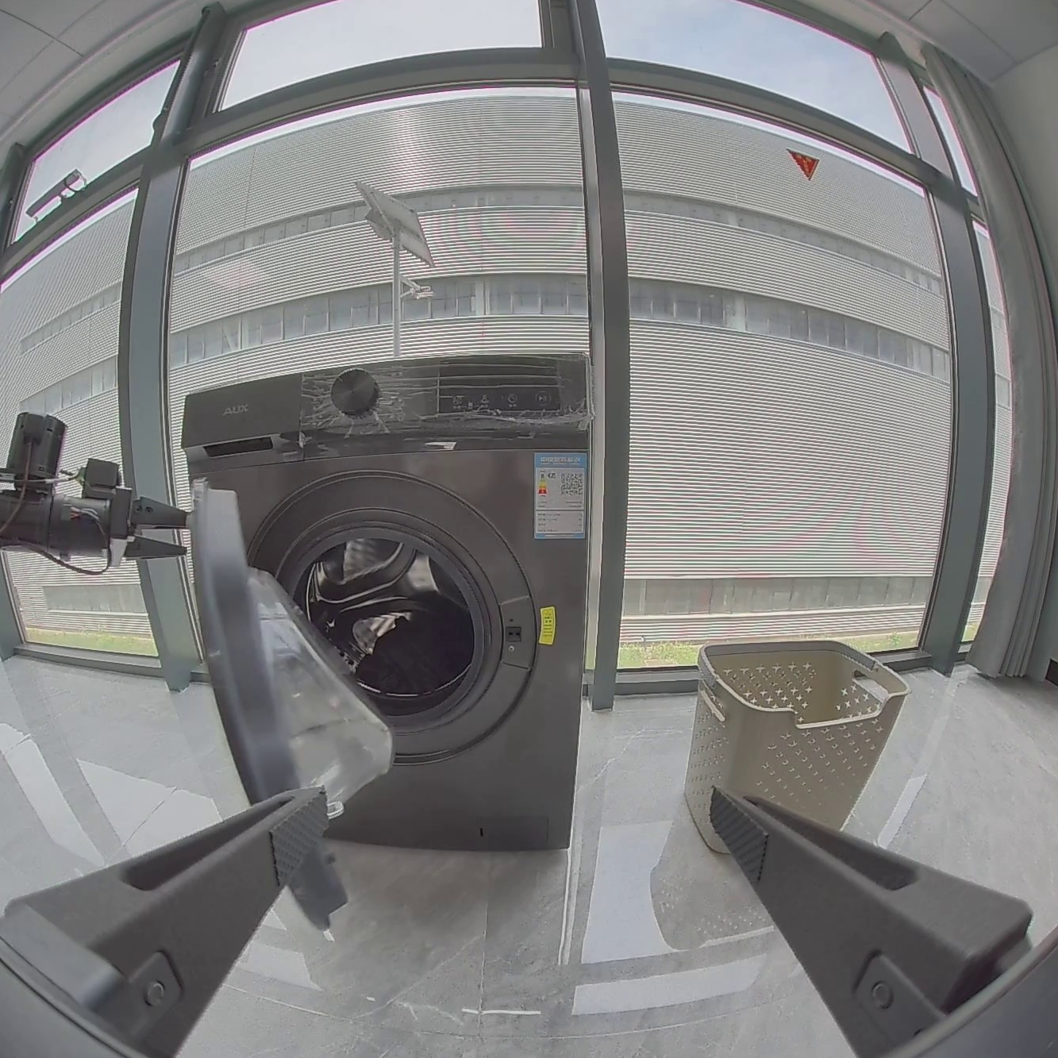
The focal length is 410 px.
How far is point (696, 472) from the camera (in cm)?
109.8
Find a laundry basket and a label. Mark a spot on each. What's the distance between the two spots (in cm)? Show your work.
Laundry basket: pixel (795, 722), depth: about 54.4 cm
Label: pixel (557, 472), depth: about 50.1 cm
Offset across the image: about 52.4 cm
Depth offset = 54.4 - 50.1 = 4.3 cm
Total distance = sqrt(offset across the image^2 + depth offset^2) = sqrt(52.4^2 + 4.3^2) = 52.6 cm
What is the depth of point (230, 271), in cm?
97.5
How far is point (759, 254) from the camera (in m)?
0.895
